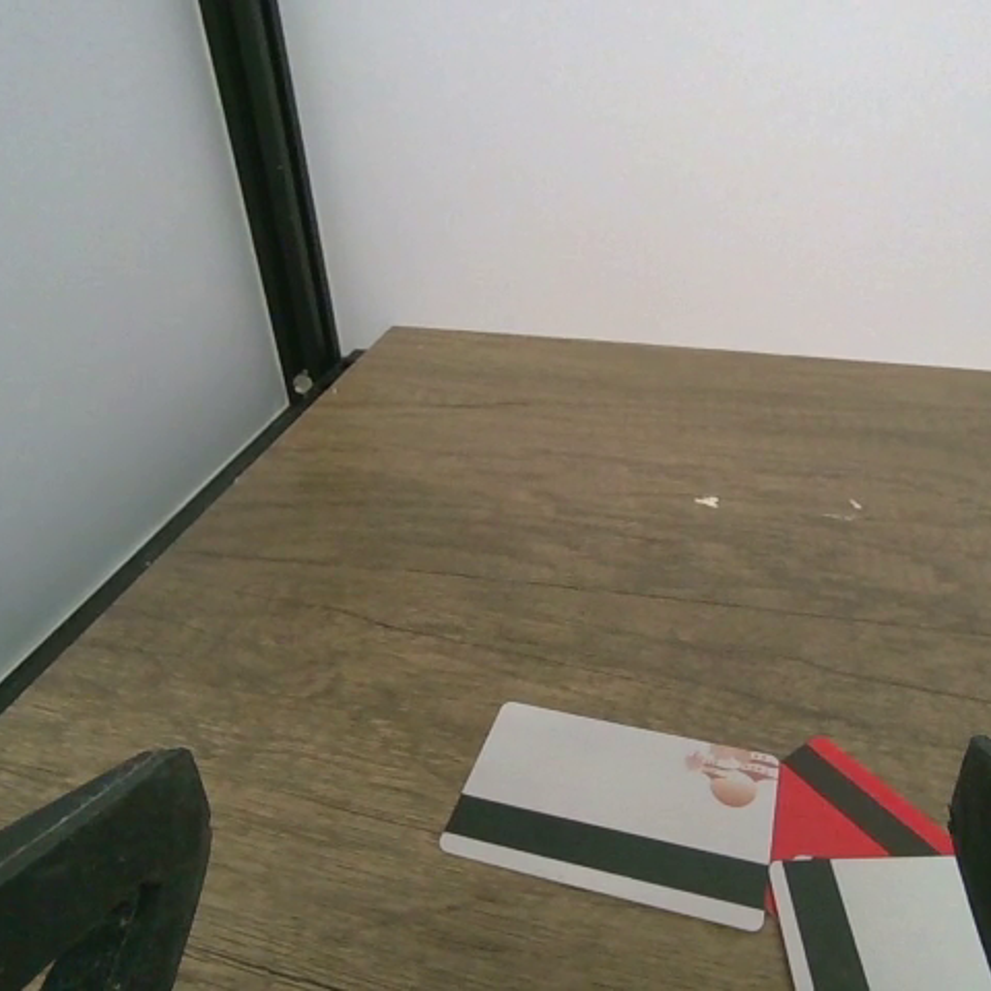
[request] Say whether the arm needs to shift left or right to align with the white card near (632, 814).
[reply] Right
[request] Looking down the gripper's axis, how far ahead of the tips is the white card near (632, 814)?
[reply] ~9.5 cm
